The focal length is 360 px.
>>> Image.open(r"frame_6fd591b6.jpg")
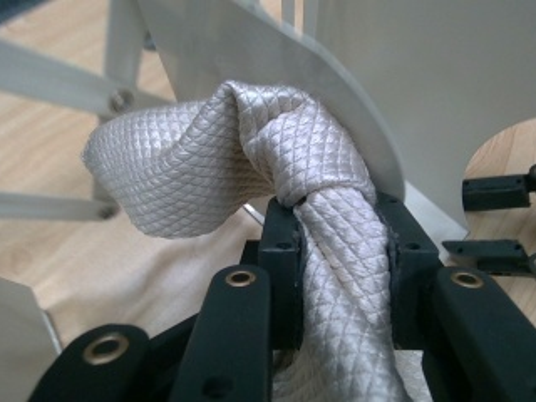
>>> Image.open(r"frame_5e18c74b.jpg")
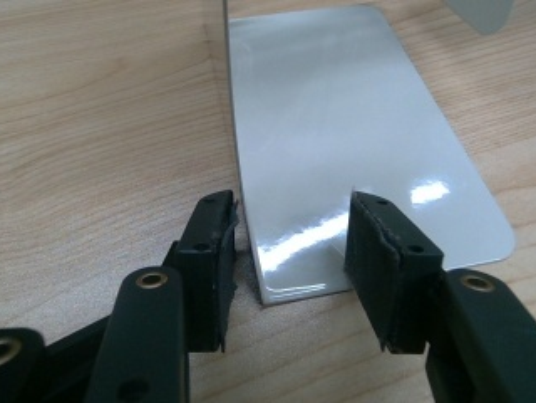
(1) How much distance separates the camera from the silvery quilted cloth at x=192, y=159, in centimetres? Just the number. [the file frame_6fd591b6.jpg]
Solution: 10.9
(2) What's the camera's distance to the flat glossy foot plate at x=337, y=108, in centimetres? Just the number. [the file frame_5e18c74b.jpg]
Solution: 14.6
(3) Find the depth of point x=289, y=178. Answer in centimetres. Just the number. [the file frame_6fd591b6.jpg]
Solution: 9.4
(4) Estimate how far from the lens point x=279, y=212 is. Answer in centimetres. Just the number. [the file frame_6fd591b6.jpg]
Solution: 9.5
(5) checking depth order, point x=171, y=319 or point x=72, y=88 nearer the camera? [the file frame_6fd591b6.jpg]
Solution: point x=72, y=88
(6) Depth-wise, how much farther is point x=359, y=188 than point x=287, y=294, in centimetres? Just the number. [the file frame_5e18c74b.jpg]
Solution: 2.1
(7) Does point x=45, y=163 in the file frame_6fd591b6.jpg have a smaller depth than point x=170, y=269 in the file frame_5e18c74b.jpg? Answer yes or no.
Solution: No
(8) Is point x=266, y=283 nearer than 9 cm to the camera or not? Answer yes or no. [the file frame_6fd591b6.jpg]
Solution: Yes
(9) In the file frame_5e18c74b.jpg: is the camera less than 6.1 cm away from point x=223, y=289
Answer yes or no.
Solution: No
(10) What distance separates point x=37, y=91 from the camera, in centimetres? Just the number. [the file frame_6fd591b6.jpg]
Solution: 12.2
